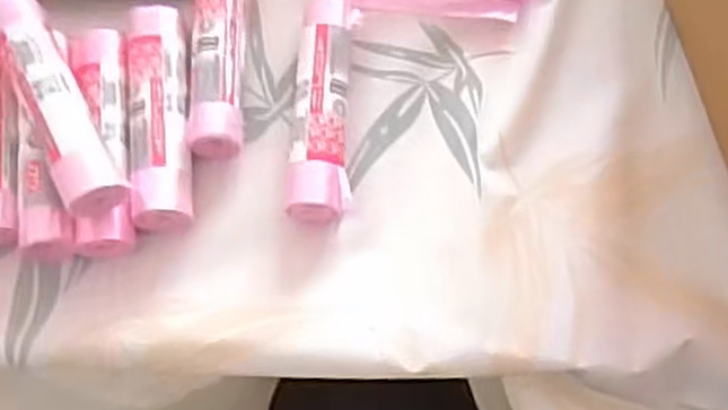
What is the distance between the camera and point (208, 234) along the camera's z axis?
1.516 ft

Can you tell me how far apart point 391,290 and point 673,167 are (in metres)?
0.16

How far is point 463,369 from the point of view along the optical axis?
16.52 inches

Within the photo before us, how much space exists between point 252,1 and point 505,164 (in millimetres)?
169

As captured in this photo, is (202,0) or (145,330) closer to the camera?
(145,330)

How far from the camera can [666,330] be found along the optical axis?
41.7cm

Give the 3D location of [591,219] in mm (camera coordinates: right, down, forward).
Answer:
(114, 7, 447)

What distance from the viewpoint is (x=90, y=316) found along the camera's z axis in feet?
1.44

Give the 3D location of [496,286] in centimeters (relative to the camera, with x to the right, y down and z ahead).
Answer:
(6.4, 3.9, 43.5)

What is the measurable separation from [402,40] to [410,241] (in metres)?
0.12

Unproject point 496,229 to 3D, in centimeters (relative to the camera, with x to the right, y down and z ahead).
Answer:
(6.6, 1.2, 44.7)

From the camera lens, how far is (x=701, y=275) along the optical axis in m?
0.43

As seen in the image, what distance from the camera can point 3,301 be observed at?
456 mm

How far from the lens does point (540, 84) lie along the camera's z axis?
47.9cm

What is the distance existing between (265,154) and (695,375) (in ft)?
0.79

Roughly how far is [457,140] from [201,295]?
14.9 cm

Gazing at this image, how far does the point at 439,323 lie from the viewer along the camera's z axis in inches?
16.92

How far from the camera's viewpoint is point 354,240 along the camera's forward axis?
45.7 cm

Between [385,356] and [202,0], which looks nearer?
[385,356]

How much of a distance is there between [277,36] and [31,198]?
0.15m
